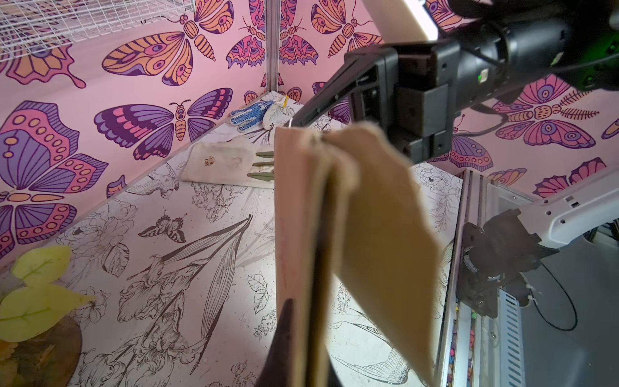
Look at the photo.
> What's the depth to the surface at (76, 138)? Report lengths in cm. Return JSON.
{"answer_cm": 41.4}
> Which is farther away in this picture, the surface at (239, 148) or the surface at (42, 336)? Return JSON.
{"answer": "surface at (239, 148)"}
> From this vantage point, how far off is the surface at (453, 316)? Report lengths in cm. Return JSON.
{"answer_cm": 42.2}
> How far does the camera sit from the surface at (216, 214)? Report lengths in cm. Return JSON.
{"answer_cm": 49.6}
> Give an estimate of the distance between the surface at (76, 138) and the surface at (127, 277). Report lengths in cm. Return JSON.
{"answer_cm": 26.7}
